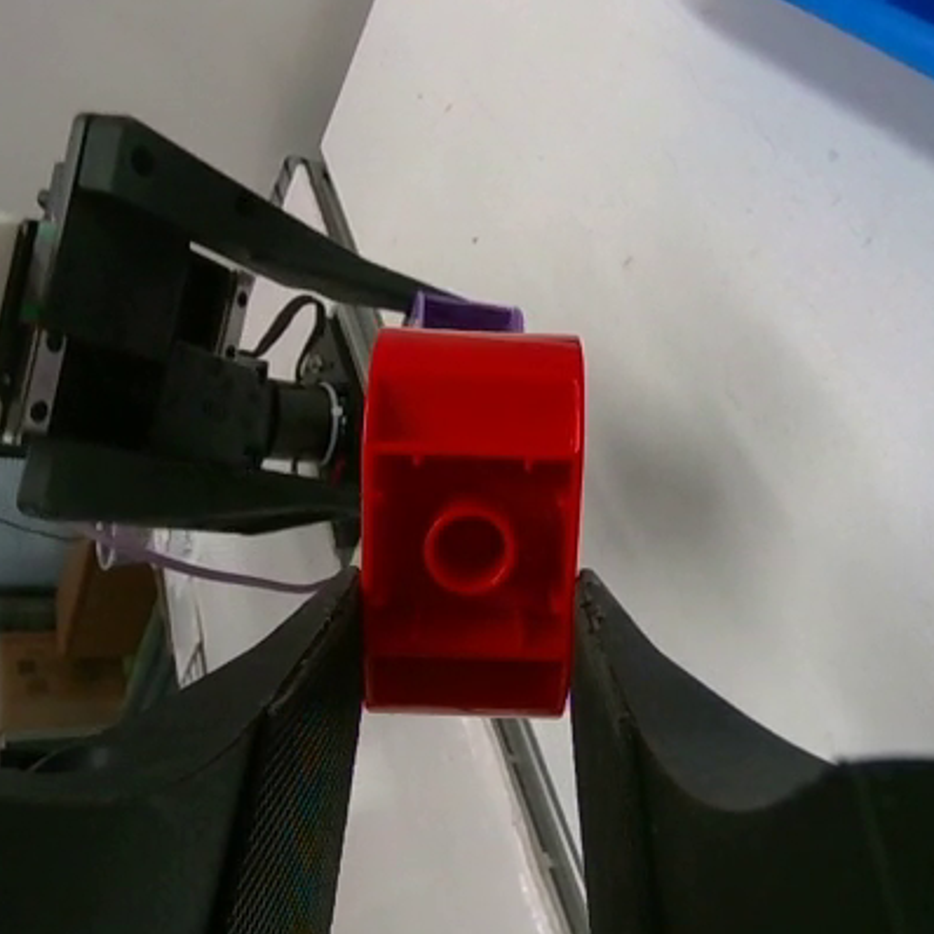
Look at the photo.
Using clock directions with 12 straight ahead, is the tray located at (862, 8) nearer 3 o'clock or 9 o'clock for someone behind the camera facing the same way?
3 o'clock
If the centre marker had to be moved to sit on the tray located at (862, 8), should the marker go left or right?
right
